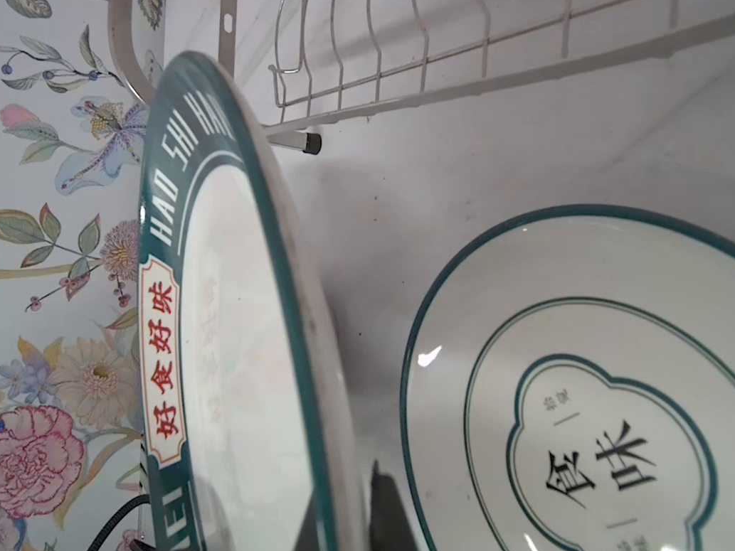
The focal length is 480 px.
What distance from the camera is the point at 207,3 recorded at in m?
0.55

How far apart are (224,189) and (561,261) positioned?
0.488 ft

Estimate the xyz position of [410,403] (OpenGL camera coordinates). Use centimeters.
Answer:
(2.3, -6.5, -27.3)

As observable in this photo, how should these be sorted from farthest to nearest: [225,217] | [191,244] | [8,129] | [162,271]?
[8,129], [162,271], [191,244], [225,217]

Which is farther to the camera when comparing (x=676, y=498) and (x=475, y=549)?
(x=475, y=549)

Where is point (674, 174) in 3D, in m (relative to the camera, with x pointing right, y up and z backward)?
(0.117, 0.037, -0.185)

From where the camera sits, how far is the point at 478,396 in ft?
0.87

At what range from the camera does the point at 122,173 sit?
0.72 metres

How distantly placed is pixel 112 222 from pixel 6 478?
0.37m

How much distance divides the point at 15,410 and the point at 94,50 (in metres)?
0.50

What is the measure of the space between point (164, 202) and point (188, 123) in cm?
5.1

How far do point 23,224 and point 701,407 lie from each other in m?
0.77

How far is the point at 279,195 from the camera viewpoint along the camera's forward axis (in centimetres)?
7.7

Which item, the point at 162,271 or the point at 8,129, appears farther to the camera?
the point at 8,129

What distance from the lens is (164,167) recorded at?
0.570ft

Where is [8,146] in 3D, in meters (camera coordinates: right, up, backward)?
(-0.494, 0.167, -0.625)

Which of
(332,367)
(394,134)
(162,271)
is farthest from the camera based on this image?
(394,134)

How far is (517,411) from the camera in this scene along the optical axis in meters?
0.25

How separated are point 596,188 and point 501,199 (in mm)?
48

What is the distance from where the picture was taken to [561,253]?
0.21 meters

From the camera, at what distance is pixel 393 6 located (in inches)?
11.50

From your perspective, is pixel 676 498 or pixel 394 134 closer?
pixel 676 498

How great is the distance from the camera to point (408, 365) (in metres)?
0.27
